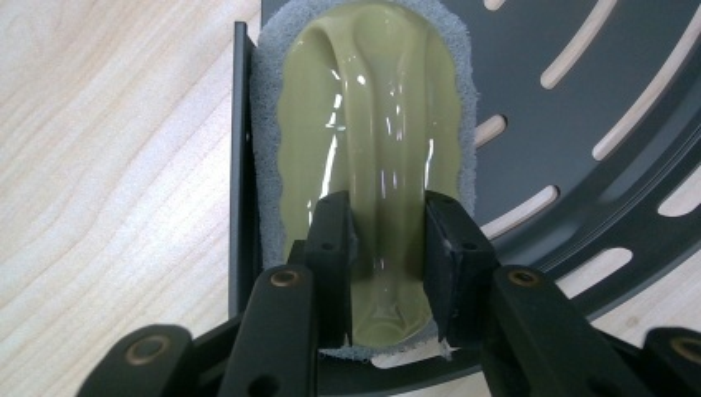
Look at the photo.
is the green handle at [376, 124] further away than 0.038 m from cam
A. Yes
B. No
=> A. Yes
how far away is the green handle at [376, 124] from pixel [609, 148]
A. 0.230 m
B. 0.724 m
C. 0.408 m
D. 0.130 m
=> D. 0.130 m
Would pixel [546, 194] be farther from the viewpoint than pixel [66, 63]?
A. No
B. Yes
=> B. Yes
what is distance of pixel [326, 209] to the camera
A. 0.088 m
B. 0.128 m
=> A. 0.088 m
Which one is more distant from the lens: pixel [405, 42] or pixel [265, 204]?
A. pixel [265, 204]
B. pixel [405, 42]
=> A. pixel [265, 204]
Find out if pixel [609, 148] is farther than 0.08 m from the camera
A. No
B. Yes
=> B. Yes
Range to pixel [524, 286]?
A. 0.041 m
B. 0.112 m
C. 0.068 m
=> C. 0.068 m
